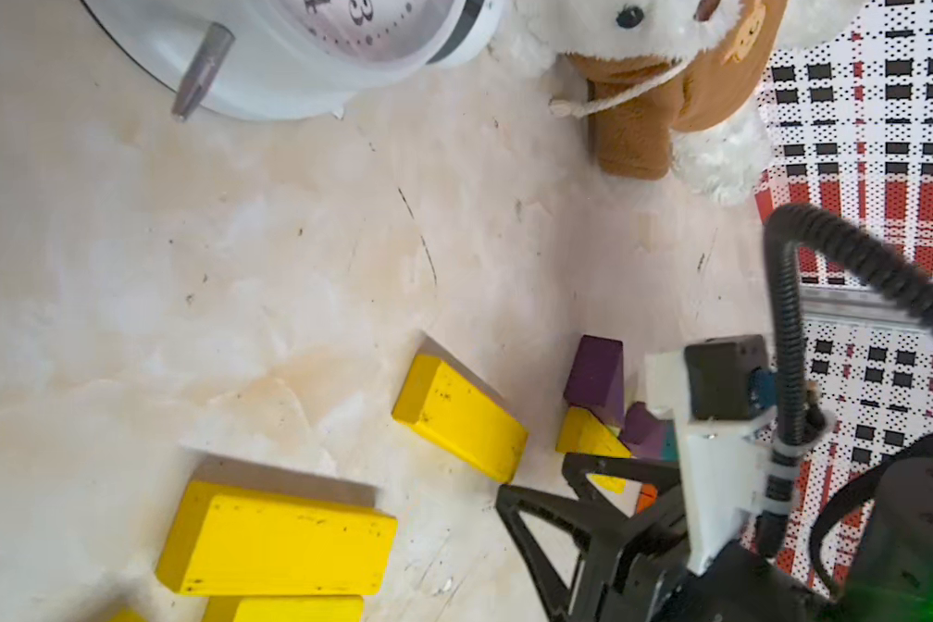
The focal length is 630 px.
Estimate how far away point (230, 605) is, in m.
0.205
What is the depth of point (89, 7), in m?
0.160
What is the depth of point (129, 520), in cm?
18.5
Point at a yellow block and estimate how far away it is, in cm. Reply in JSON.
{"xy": [447, 411], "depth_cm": 27.8}
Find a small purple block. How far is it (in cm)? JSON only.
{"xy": [595, 380], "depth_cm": 38.7}
